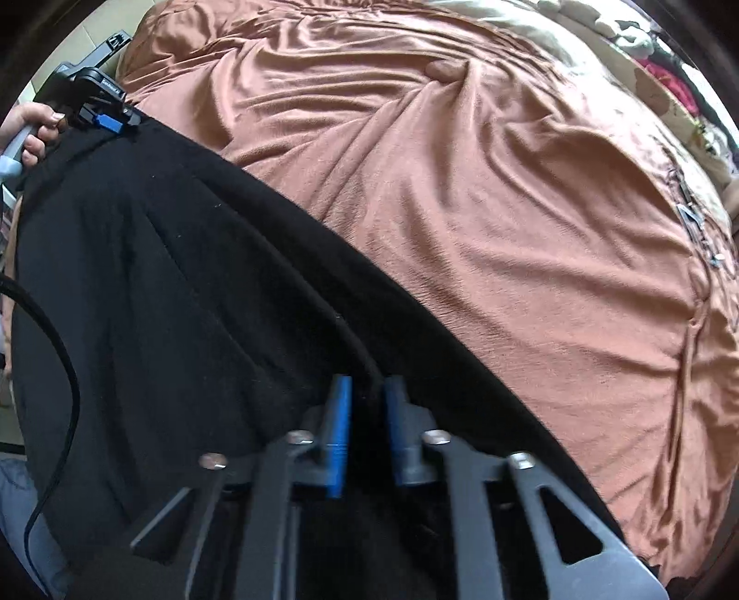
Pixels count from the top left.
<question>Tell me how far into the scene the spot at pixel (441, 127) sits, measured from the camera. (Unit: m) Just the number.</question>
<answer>0.238</answer>
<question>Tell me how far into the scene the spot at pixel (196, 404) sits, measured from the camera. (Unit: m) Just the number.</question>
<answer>0.133</answer>
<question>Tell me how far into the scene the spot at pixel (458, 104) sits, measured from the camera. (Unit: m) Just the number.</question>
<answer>0.260</answer>
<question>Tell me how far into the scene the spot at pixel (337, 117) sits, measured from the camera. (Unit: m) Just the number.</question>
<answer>0.236</answer>
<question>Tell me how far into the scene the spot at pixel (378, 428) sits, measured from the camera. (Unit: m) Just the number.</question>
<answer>0.124</answer>
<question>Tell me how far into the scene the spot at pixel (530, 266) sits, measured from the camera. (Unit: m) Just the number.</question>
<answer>0.181</answer>
